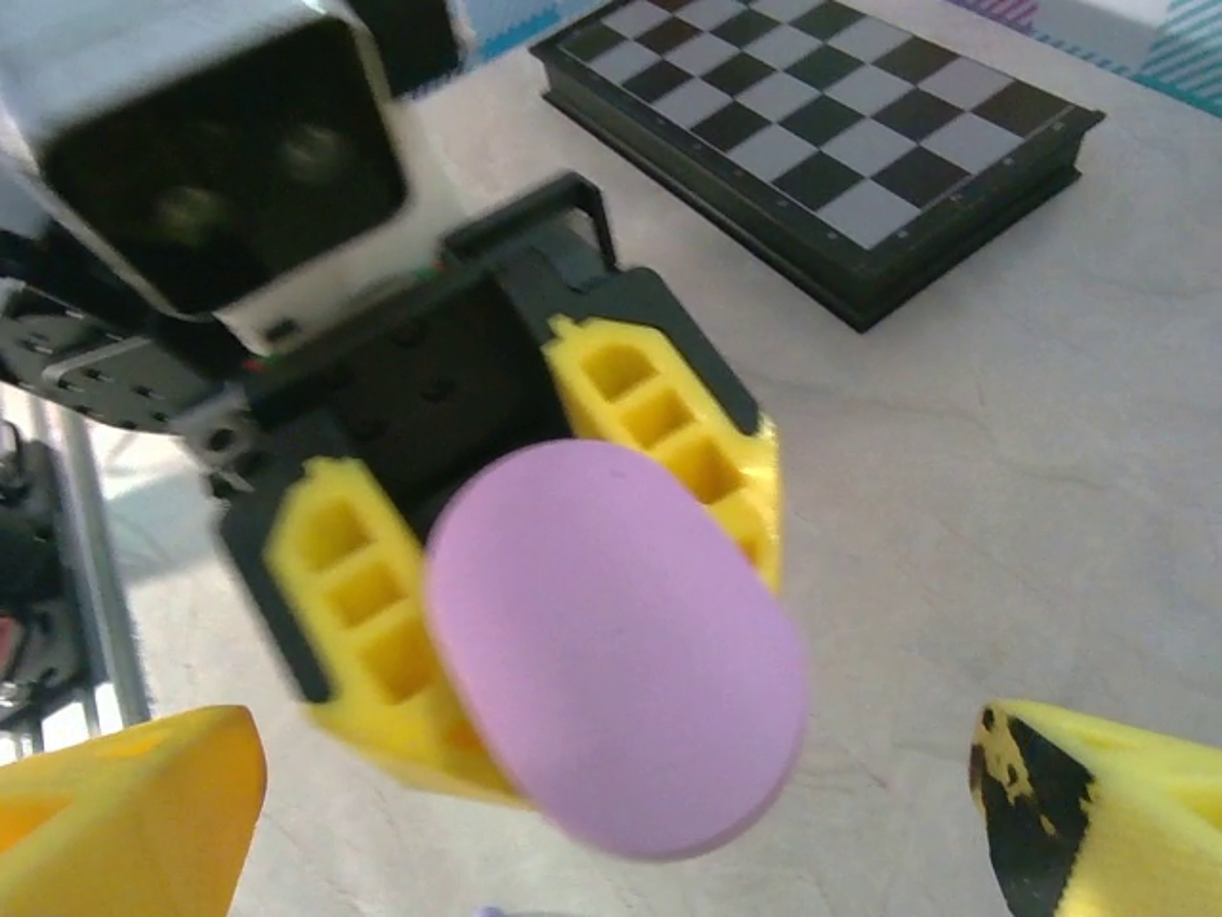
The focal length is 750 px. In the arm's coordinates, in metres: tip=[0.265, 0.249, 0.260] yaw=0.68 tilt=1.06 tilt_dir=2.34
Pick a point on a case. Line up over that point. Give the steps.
Case: pixel (611, 650)
Going straight down, the gripper lands at: (614, 744)
Gap right in the picture ≈ 0.000 m
Gap up in the picture ≈ 0.011 m
Picture right, in the arm's axes = (cos(yaw), sin(yaw)) = (cos(0.68), sin(0.68)) = (0.778, 0.629)
Picture up, in the arm's axes = (-sin(yaw), cos(yaw)) = (-0.629, 0.778)
Move = gap right · picture right + gap up · picture up = 0.000 · (0.778, 0.629) + 0.011 · (-0.629, 0.778) = (-0.007, 0.009) m
Target = tip + move = (0.265, 0.249) + (-0.007, 0.009) = (0.258, 0.258) m
Length of the move = √((-0.007)² + 0.009²) = 0.011 m
Lined up before the move (within 0.02 m)? 0.011 < 0.02, so yes
